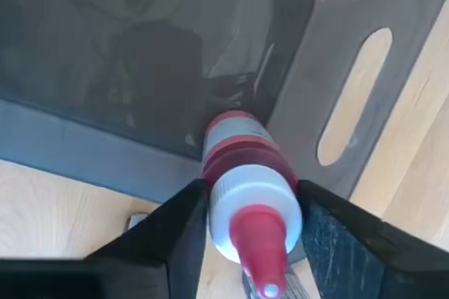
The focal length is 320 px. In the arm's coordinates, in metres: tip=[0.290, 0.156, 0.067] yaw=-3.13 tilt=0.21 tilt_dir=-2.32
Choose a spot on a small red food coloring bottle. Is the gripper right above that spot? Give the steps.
Small red food coloring bottle: pixel (241, 156)
Where the gripper would land: (248, 201)
Gap right in the picture ≈ -0.001 m
Gap up in the picture ≈ 0.015 m
Picture right, in the arm's axes = (cos(yaw), sin(yaw)) = (cos(-3.13), sin(-3.13)) = (-1.000, -0.012)
Picture up, in the arm's axes = (-sin(yaw), cos(yaw)) = (0.012, -1.000)
Move = gap right * picture right + gap up * picture up = -0.001 * (-1.000, -0.012) + 0.015 * (0.012, -1.000) = (0.001, -0.015) m
Goal = tip + move = (0.290, 0.156) + (0.001, -0.015) = (0.291, 0.141) m
Length of the move = sqrt(0.001^2 + (-0.015)^2) = 0.015 m
Lined up (within 0.02 m)? 0.015 < 0.02, so yes
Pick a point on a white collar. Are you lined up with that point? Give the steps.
White collar: pixel (248, 198)
Where the gripper would land: (248, 201)
Gap right in the picture ≈ -0.003 m
Gap up in the picture ≈ 0.007 m
Picture right, in the arm's axes = (cos(yaw), sin(yaw)) = (cos(-3.13), sin(-3.13)) = (-1.000, -0.012)
Picture up, in the arm's axes = (-sin(yaw), cos(yaw)) = (0.012, -1.000)
Move = gap right * picture right + gap up * picture up = -0.003 * (-1.000, -0.012) + 0.007 * (0.012, -1.000) = (0.003, -0.007) m
Goal = tip + move = (0.290, 0.156) + (0.003, -0.007) = (0.293, 0.149) m
Length of the move = sqrt(0.003^2 + (-0.007)^2) = 0.008 m
Lined up (within 0.02 m)? 0.008 < 0.02, so yes
